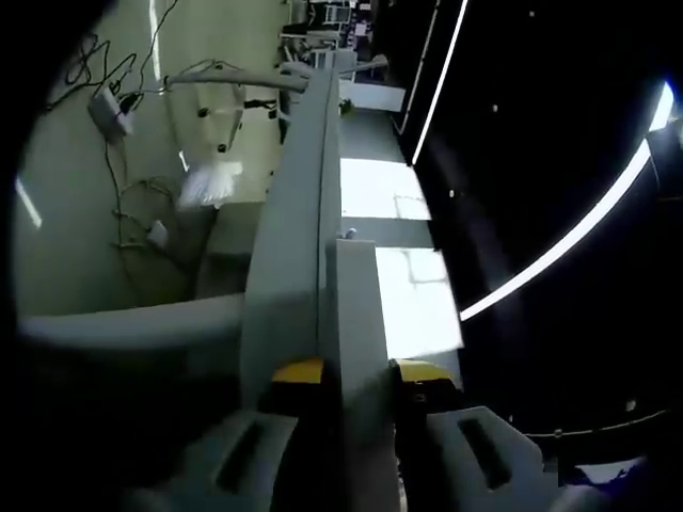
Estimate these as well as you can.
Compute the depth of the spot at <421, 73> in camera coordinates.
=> approximately 3734 millimetres
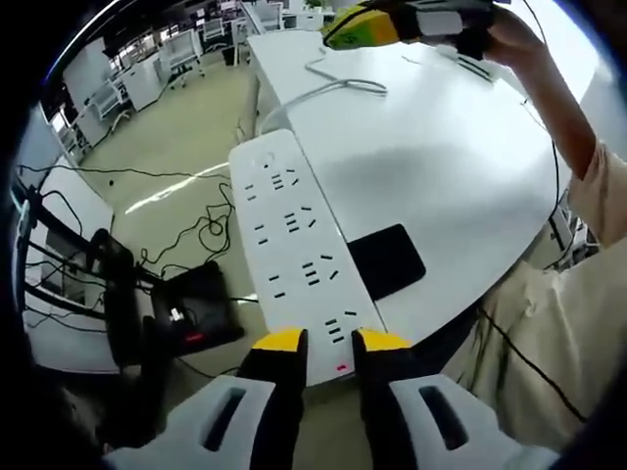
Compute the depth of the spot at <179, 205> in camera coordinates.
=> approximately 1017 millimetres
